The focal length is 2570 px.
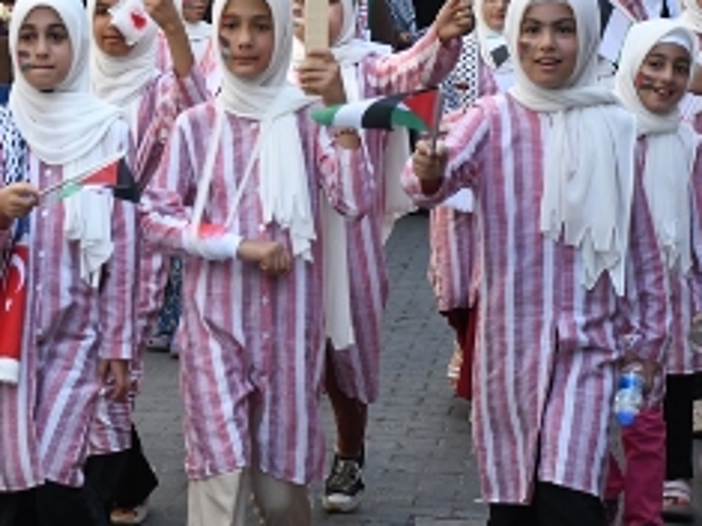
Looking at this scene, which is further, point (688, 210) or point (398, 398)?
point (398, 398)

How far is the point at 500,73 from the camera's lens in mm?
9601

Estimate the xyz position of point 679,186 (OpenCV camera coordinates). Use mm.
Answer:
(901, -210, 7140)

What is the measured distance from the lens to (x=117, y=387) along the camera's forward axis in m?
5.92

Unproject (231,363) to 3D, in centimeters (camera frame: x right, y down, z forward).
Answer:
(-27, 23, 586)

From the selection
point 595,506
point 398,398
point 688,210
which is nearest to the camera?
point 595,506

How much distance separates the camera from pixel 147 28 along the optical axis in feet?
27.2

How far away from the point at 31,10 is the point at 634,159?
1.46 meters

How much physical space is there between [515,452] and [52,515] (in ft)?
3.49

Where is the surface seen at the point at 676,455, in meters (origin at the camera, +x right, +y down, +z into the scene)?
(1.00, 0.60, 8.06)

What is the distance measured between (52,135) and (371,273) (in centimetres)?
131

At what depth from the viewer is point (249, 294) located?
5888 millimetres

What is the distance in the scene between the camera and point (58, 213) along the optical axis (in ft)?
19.5

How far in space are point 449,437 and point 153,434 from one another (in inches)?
41.2

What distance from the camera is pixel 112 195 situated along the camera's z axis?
596 cm

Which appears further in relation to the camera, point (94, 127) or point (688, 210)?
point (688, 210)

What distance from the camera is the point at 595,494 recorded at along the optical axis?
18.7ft

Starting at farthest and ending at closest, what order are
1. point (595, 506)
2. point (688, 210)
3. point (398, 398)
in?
point (398, 398) → point (688, 210) → point (595, 506)

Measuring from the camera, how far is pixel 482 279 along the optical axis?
5898mm

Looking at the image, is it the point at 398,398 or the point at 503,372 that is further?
the point at 398,398

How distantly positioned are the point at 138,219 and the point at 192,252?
25cm

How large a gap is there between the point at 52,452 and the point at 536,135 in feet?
4.32

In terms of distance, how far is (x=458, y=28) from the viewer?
6.73 meters
